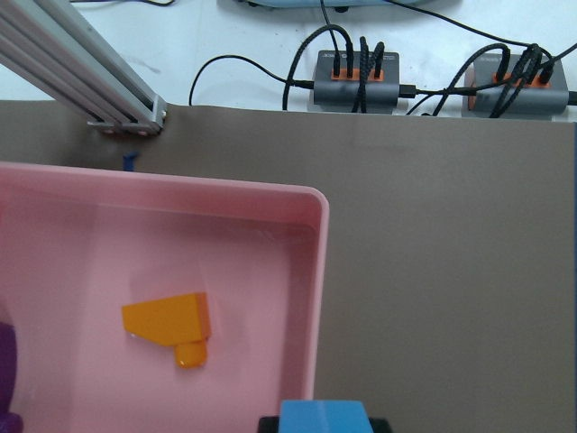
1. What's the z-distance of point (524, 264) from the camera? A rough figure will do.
34 cm.
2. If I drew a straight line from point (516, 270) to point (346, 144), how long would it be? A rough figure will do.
18 cm.
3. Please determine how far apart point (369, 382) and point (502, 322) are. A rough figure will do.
12 cm.
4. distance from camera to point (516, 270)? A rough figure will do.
34 cm.
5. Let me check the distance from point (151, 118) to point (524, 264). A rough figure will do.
34 cm.
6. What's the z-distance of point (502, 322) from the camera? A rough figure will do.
34 cm.
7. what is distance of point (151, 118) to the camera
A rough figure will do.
37 cm.
